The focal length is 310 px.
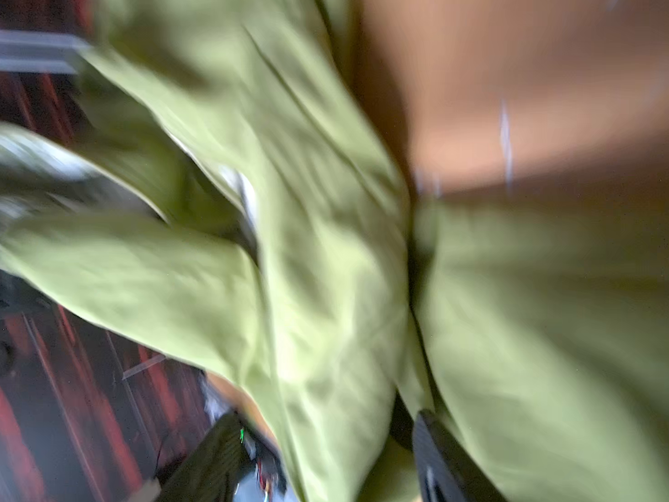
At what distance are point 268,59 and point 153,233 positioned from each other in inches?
5.67

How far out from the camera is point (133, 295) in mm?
216

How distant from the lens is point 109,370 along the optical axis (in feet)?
2.153

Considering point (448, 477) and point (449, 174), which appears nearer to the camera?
point (448, 477)

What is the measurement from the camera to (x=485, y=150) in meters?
0.127

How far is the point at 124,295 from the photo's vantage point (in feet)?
0.707

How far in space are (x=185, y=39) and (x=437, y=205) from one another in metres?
0.161

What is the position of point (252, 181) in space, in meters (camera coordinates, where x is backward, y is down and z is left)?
(-0.161, -0.035, 0.044)

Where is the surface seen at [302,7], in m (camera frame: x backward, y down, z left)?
(-0.142, -0.106, 0.015)

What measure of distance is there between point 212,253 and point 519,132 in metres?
0.196

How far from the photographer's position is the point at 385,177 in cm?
14.8

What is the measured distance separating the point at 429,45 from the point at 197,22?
124mm

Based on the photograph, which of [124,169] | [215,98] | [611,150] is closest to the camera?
[611,150]

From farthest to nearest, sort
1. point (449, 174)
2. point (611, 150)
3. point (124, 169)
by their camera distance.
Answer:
point (124, 169) → point (449, 174) → point (611, 150)

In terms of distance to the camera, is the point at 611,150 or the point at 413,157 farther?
the point at 413,157

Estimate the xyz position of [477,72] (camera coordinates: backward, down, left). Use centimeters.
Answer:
(-12.1, -6.5, -5.5)

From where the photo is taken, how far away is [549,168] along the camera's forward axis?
0.113 m

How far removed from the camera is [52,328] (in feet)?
1.965

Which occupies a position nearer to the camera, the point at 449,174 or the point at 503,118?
the point at 503,118

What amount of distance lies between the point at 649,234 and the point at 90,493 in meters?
0.946

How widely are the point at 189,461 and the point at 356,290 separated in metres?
0.091

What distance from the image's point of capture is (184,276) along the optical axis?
0.220 m

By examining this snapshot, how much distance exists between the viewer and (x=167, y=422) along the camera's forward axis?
723 millimetres
